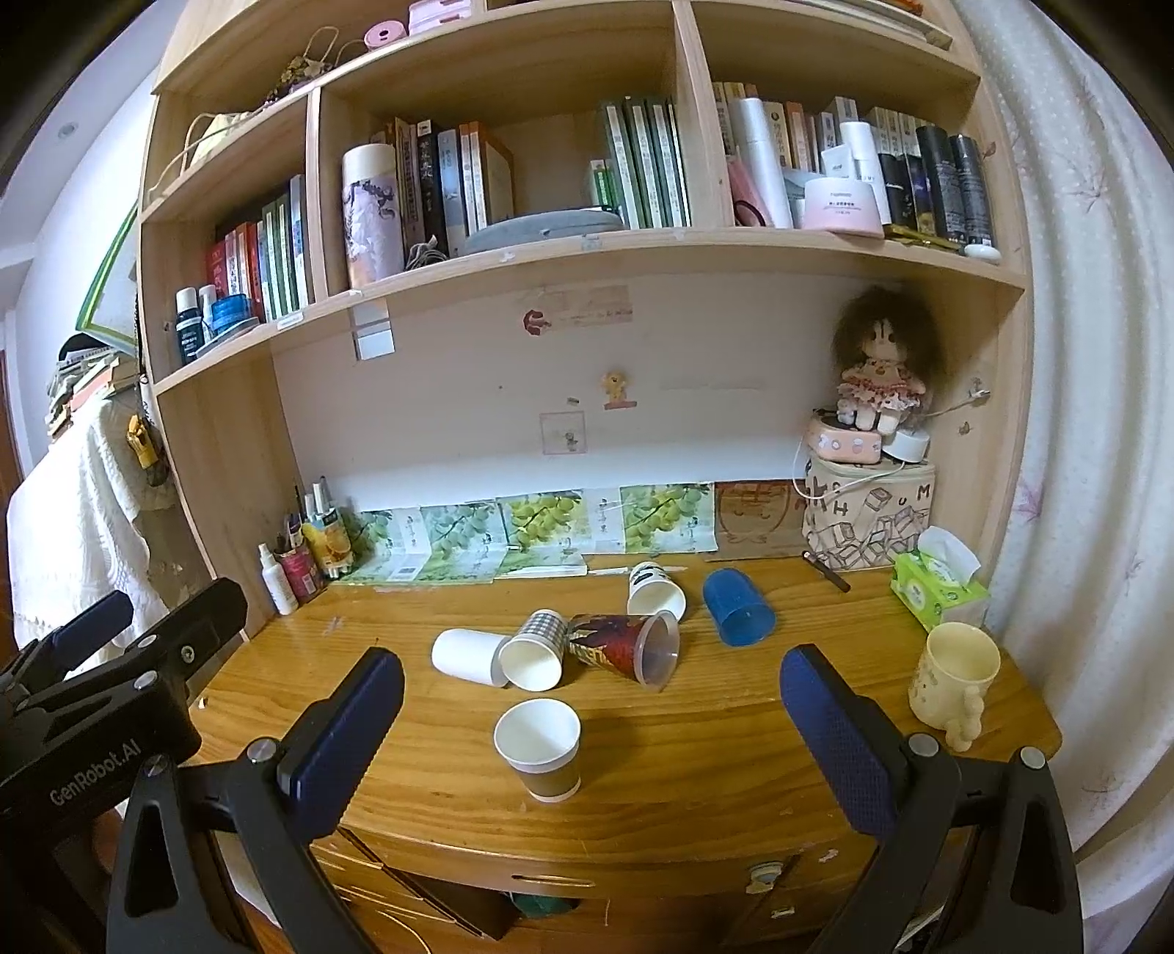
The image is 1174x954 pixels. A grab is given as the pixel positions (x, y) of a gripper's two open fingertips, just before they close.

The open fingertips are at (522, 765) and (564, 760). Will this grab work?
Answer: No

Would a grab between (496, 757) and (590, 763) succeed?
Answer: Yes

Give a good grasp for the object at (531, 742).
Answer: [[495, 765], [591, 737]]

